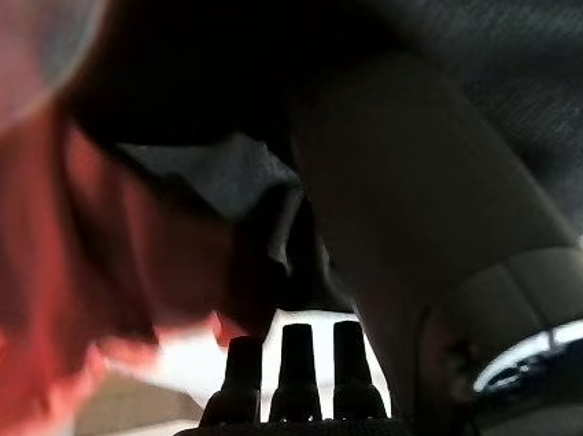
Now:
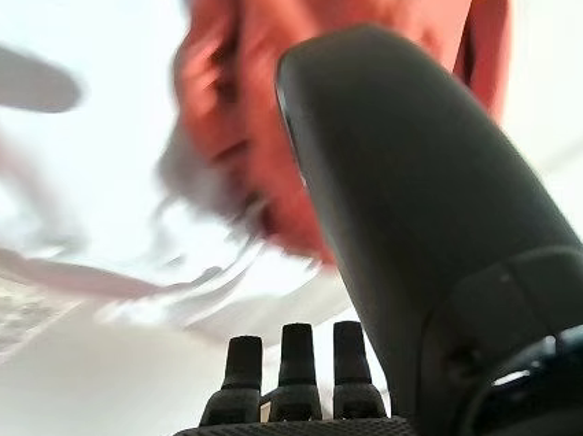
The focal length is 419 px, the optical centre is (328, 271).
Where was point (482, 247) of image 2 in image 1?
on the gripper
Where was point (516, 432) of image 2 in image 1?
on the gripper
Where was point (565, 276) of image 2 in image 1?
on the gripper
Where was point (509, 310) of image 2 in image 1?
on the gripper
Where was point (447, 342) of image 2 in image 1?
on the gripper
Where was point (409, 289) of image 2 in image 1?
on the gripper
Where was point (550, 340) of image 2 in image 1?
on the gripper
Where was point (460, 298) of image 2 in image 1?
on the gripper
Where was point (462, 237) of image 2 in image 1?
on the gripper
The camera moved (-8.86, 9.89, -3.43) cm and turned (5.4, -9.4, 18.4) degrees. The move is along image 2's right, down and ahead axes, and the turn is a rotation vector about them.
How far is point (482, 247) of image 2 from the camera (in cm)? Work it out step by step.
In image 1: it moves with the camera, so can't triangulate
Estimated depth ≈ 5.5 cm
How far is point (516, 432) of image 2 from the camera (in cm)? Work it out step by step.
In image 1: it moves with the camera, so can't triangulate
Estimated depth ≈ 5.4 cm
